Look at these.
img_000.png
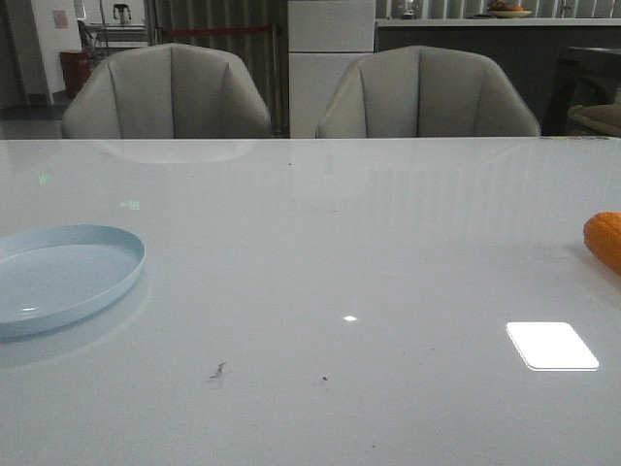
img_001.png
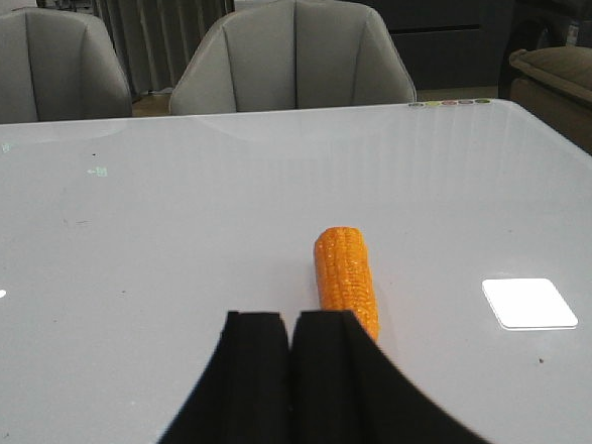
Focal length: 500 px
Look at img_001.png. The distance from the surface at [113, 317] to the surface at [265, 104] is 28.3 in.
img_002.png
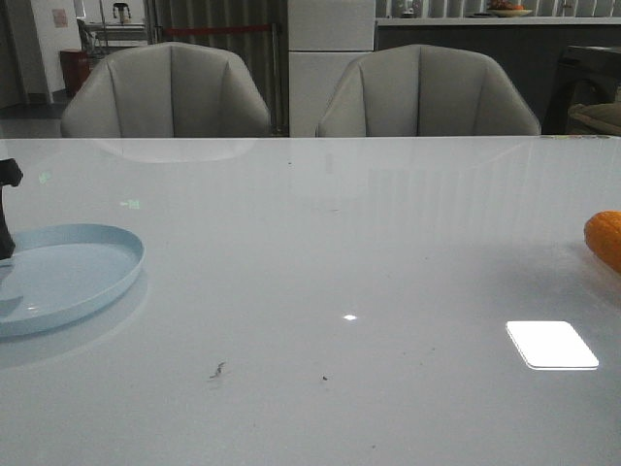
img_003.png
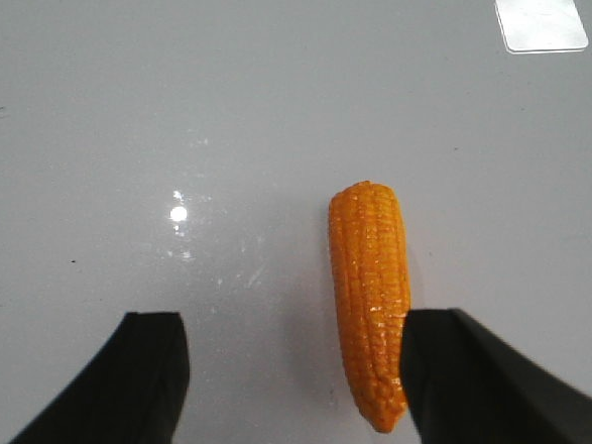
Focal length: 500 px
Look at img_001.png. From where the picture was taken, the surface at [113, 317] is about 15.7 in away.
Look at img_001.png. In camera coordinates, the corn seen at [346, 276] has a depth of 14.4 in.
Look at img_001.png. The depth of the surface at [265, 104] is 40.8 in.
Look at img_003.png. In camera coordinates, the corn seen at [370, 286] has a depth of 10.4 in.
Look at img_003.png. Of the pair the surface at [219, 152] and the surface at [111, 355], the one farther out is the surface at [219, 152].
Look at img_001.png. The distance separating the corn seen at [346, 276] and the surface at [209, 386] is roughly 11.1 in.
